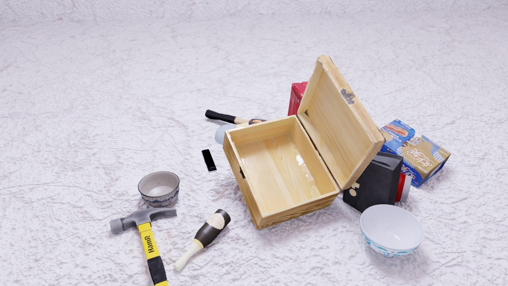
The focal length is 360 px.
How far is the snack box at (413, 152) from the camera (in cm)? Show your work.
Opposite edges: (387, 123), (434, 174)
Actual size ≈ 21.8 cm
Size in the image = sqrt((434 - 387)^2 + (174 - 123)^2) = 69 px
Depth = focal length * actual size / size in the image = 360 * 21.8 / 69 = 113.7 cm
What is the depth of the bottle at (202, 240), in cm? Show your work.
Opposite edges: (226, 211), (175, 269)
Actual size ≈ 19.1 cm
Size in the image = sqrt((226 - 175)^2 + (269 - 211)^2) = 77 px
Depth = focal length * actual size / size in the image = 360 * 19.1 / 77 = 89.3 cm
